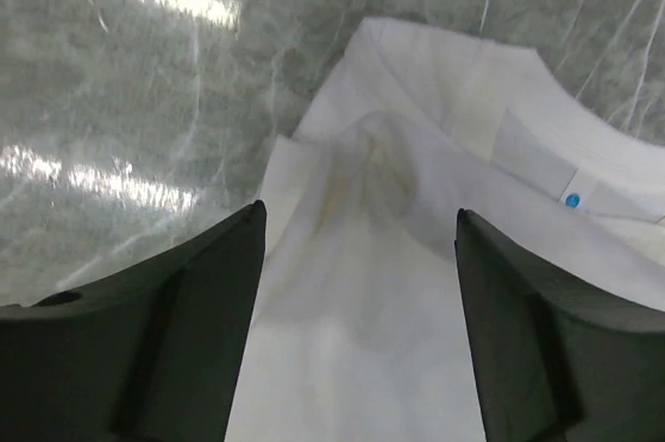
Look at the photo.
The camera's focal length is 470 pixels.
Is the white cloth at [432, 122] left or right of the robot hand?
right
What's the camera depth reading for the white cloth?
around 22.9 centimetres
